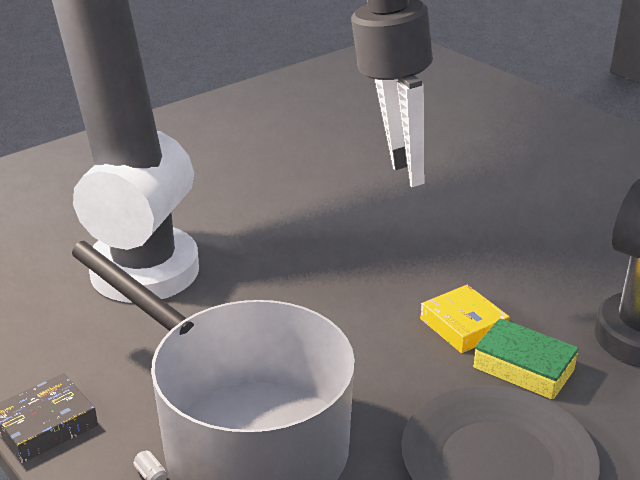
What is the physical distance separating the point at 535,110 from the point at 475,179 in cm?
28.4

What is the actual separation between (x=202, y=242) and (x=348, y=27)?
3045 mm

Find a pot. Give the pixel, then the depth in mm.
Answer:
(245, 386), 1089 mm

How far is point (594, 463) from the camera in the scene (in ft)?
3.190

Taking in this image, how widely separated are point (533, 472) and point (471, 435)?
0.077 meters

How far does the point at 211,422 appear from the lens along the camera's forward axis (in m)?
1.040

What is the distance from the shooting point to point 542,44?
13.341ft

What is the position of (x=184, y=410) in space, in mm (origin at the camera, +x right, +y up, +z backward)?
(-148, -186, -1054)

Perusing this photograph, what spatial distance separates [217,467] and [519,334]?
0.406 m

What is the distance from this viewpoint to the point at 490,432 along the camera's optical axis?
102.8 cm

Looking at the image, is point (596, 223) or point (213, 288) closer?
point (213, 288)

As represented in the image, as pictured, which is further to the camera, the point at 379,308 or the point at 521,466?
the point at 379,308

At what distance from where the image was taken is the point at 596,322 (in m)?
1.164

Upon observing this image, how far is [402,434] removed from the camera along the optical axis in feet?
3.383

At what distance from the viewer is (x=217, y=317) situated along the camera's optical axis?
103.5cm

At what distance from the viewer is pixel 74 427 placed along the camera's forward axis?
1019 millimetres

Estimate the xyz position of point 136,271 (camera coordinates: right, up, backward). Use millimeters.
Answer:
(-233, -40, -1224)

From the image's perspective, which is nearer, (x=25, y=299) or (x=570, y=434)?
(x=570, y=434)
